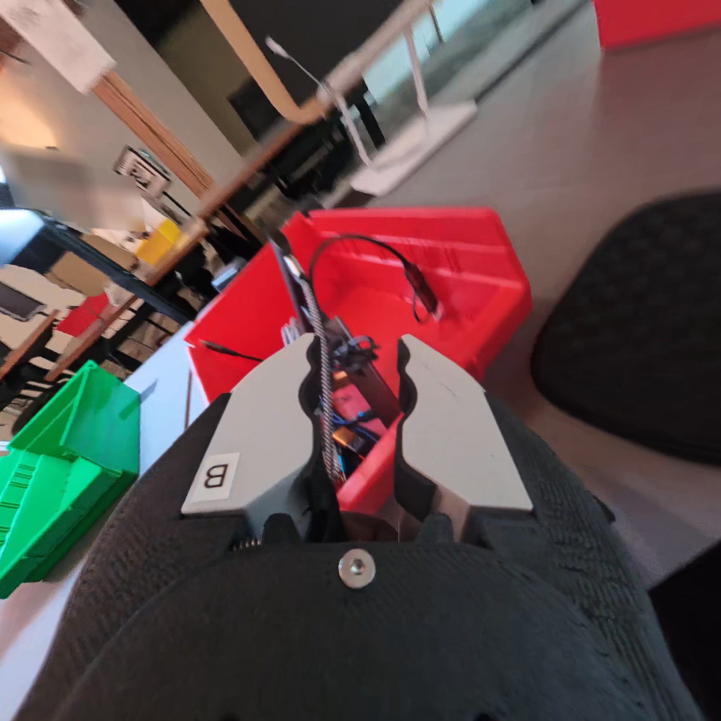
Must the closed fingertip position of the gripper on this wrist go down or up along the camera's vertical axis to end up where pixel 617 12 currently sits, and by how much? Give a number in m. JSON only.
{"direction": "up", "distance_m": 0.411}

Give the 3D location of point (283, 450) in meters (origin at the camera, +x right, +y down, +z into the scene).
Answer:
(-0.020, 0.023, 0.079)

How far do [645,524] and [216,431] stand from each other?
0.20 meters

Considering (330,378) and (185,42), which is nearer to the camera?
(330,378)

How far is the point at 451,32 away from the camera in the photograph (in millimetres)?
3889

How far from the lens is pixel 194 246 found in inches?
65.30

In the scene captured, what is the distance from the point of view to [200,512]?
0.06 meters

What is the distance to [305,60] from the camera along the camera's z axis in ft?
1.45

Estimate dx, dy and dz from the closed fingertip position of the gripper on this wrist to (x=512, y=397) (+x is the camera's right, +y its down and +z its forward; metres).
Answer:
(0.110, 0.031, 0.060)

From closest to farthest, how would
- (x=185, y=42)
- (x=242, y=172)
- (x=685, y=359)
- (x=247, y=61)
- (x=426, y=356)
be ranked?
(x=426, y=356) < (x=685, y=359) < (x=247, y=61) < (x=242, y=172) < (x=185, y=42)

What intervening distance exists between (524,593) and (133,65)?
290.29 inches

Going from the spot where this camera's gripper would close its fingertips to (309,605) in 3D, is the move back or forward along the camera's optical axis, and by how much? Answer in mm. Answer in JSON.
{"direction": "back", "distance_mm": 110}

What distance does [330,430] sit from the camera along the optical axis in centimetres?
18.0

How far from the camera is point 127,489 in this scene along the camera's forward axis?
43.0 cm

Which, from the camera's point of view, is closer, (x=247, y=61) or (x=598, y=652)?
(x=598, y=652)

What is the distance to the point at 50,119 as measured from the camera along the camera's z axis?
4354mm

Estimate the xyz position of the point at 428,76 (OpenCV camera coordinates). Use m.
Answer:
(0.763, -3.200, 3.407)

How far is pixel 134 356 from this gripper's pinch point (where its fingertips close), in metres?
3.30

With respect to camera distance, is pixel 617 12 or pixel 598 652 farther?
pixel 617 12

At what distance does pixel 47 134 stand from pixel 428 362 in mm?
7066

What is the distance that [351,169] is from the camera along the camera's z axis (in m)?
3.13

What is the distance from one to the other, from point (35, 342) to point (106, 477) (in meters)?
2.17

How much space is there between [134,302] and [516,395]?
1.87 metres

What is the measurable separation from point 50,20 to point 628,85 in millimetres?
2841

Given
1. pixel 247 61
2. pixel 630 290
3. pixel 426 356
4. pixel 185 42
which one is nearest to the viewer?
pixel 426 356

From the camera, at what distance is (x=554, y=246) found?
0.27 m

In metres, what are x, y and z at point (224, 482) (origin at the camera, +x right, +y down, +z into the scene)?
(-0.032, 0.028, 0.070)
